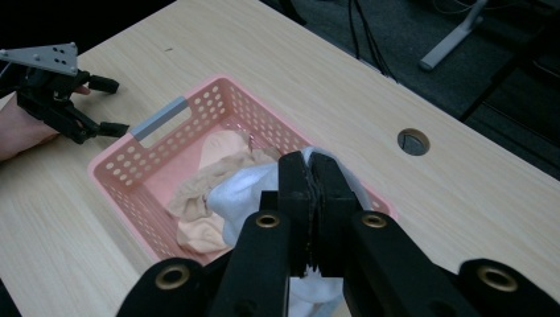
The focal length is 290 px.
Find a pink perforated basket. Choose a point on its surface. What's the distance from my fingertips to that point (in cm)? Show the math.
Where the fingertips would meet: pixel (302, 174), depth ≈ 11.2 cm
Pink perforated basket: pixel (136, 171), depth ≈ 37.9 cm
Ahead = object depth − fingertip depth = 37.9 − 11.2 = 26.7 cm
Right of the fingertips ≈ -19.8 cm
Down from the fingertips ≈ 1.1 cm
Total distance = √(ahead² + right² + down²) = √(26.7² + (-19.8)² + 1.1²) = 33.3 cm
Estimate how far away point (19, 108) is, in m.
0.370
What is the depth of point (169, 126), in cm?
45.3
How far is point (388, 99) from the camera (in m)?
0.477
